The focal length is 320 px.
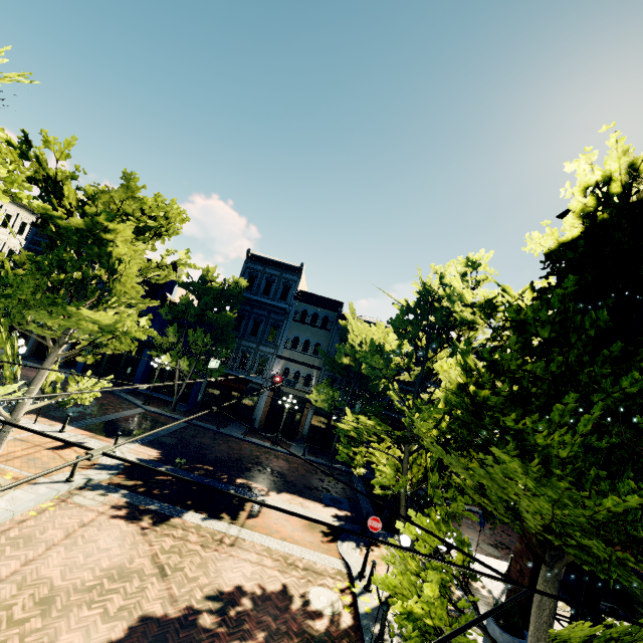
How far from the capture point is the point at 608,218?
15.9 ft

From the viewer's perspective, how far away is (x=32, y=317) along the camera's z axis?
325 inches

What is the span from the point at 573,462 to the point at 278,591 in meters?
8.82

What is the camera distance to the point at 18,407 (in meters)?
9.45

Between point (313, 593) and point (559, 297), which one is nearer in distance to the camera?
point (559, 297)

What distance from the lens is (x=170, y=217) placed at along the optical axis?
10266mm

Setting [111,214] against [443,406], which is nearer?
[111,214]

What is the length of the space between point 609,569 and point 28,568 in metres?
10.9

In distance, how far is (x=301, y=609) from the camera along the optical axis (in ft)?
28.2

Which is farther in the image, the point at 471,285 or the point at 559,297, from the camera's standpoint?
the point at 471,285

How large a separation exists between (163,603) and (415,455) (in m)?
8.53

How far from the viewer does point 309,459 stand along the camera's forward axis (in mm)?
21984

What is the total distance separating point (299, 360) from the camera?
27.9m

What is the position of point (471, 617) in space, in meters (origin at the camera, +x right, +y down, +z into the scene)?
(2.10, 4.15, 4.50)

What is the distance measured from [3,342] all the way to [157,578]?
7.50 m

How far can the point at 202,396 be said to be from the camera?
1069 inches

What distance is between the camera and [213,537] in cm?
1055

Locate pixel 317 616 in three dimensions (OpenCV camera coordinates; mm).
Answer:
(-93, 7803, 8508)

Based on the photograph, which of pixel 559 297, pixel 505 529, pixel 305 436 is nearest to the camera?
pixel 559 297

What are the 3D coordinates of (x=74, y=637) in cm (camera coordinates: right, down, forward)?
(-473, 607, 617)

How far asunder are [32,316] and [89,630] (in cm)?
730

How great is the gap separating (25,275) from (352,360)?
1789cm

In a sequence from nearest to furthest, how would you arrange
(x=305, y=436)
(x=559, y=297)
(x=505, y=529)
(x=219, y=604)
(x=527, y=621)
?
(x=559, y=297) < (x=219, y=604) < (x=527, y=621) < (x=505, y=529) < (x=305, y=436)
